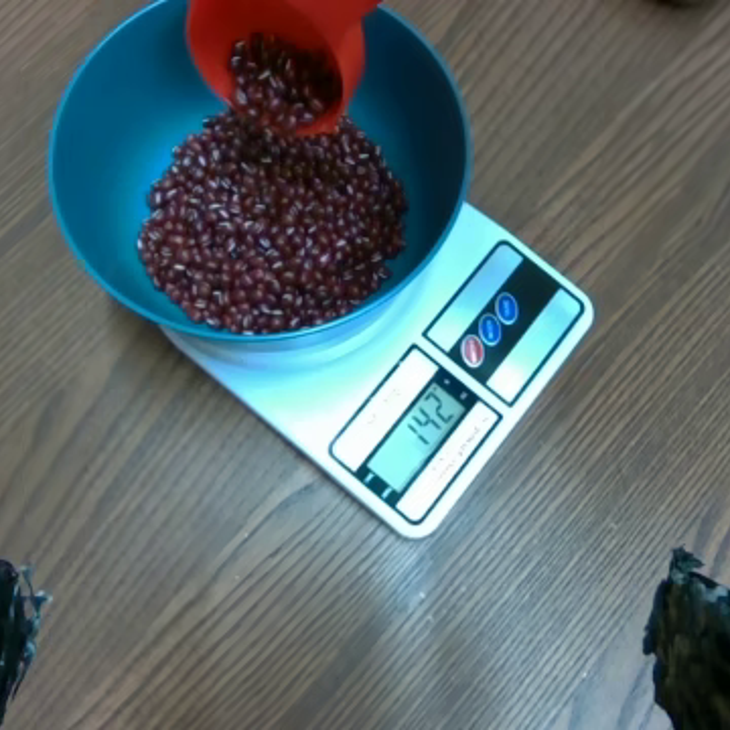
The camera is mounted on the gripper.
[request] Up or down relative to the camera picture to get the arm pointing at the blue bowl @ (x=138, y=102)?
[reply] Up.
[request] From the wrist camera, does the white scale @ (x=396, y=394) show up left or right of the gripper?
[reply] Right.
[request] What's the forward offset of the blue bowl from the fingertips along the tool axis? (in cm)
[reply] Around 25.0 centimetres.
[request] Relative to my gripper, is the blue bowl on the left or the right?
[reply] Left.
[request] Along the gripper's forward direction, how far do the fingertips have left to the white scale? (in cm)
[reply] Around 20.4 centimetres.
